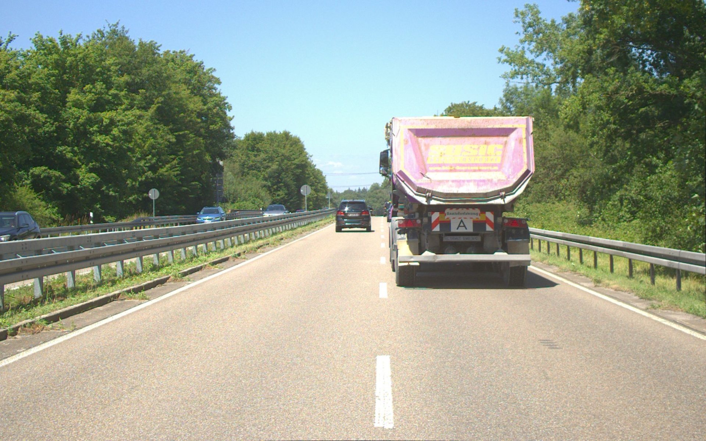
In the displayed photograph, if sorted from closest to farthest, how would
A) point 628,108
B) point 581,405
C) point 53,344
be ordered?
point 581,405
point 53,344
point 628,108

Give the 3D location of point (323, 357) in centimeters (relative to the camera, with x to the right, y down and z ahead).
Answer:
(-28, 142, 1275)

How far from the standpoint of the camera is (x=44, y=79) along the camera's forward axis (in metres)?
71.6

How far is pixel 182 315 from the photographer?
17.7 meters

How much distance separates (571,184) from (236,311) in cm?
4947

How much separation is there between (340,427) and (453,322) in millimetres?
8051

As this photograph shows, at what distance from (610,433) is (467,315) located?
30.4 feet

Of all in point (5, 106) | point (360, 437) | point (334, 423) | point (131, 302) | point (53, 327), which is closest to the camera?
point (360, 437)

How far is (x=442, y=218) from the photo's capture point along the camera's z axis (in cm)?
2171

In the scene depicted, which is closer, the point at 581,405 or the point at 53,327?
the point at 581,405

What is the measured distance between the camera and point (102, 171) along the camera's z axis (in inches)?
2975

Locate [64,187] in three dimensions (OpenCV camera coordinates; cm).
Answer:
(-1619, -158, 7141)

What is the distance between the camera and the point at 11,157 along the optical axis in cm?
5941

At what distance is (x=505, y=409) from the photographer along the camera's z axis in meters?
9.55

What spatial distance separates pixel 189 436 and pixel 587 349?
6.40 meters

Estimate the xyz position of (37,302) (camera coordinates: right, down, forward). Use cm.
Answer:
(-450, 124, 1810)

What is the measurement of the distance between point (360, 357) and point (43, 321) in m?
4.67

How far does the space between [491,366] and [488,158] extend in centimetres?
968

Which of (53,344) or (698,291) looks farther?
(698,291)

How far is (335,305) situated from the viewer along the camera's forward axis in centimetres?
1936

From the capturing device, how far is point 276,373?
11.6 meters

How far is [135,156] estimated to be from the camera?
253 ft

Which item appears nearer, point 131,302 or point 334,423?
point 334,423
